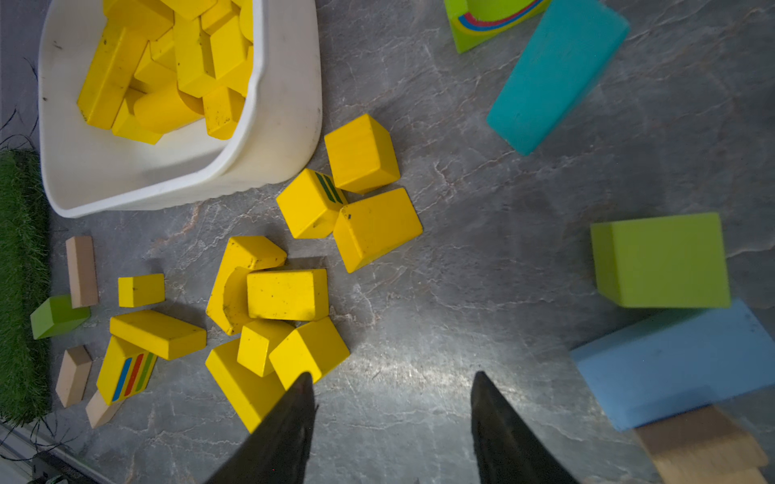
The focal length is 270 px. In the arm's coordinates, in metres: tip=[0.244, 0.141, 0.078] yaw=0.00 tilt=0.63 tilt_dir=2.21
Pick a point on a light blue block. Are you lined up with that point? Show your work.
Light blue block: at (671, 359)
Where the gripper would land if lowered straight down: (437, 332)
Error right in the picture ≈ 0.097 m
Error up in the picture ≈ 0.006 m (measured in the arm's xy plane; from this camera angle, the point appears below the landing spot)
Picture right, in the arm's axes = (cos(yaw), sin(yaw)) = (cos(0.00), sin(0.00)) = (1.000, 0.000)
Picture up, in the arm's axes = (-sin(yaw), cos(yaw)) = (0.000, 1.000)
Move = error right × picture right + error up × picture up = 0.097 × (1.000, 0.000) + 0.006 × (0.000, 1.000) = (0.097, 0.006) m
Goal = tip + move = (0.244, 0.141) + (0.097, 0.006) = (0.341, 0.147) m
Length of the move = √(0.097² + 0.006²) = 0.097 m
Lined up (within 0.02 m)? 0.097 ≥ 0.02, so no
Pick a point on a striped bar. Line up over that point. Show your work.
Striped bar: at (125, 373)
Where the gripper would land if lowered straight down: (437, 332)
Error right in the picture ≈ -0.283 m
Error up in the picture ≈ -0.064 m
Picture right, in the arm's axes = (cos(yaw), sin(yaw)) = (cos(0.00), sin(0.00)) = (1.000, 0.000)
Picture up, in the arm's axes = (-sin(yaw), cos(yaw)) = (0.000, 1.000)
Move = error right × picture right + error up × picture up = -0.283 × (1.000, 0.000) + (-0.064) × (0.000, 1.000) = (-0.283, -0.064) m
Goal = tip + move = (0.244, 0.141) + (-0.283, -0.064) = (-0.039, 0.077) m
Length of the move = √((-0.283)² + (-0.064)²) = 0.290 m
Lined up already (within 0.02 m)? 0.290 ≥ 0.02, so no
